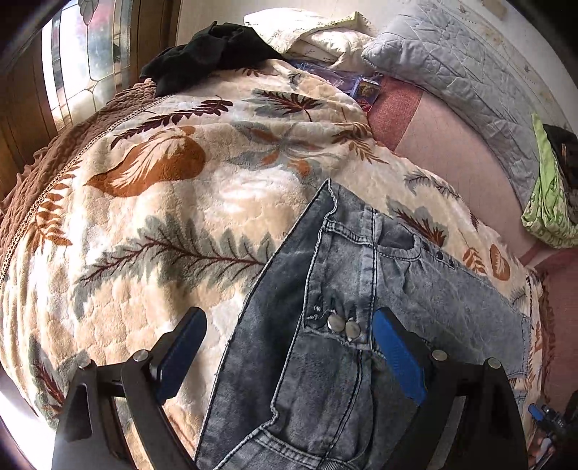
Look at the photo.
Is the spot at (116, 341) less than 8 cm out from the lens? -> Nope.
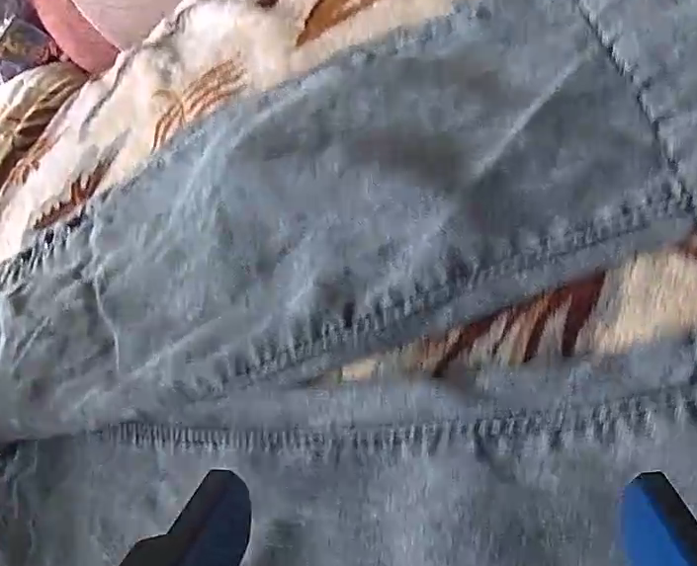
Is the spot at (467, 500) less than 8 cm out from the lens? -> Nope.
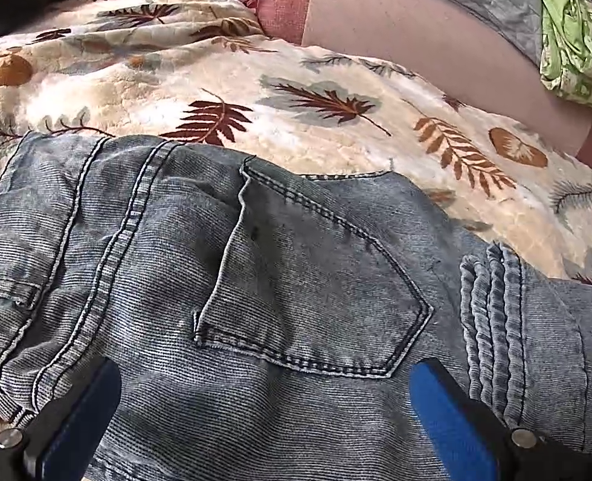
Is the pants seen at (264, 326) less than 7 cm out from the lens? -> Nope.
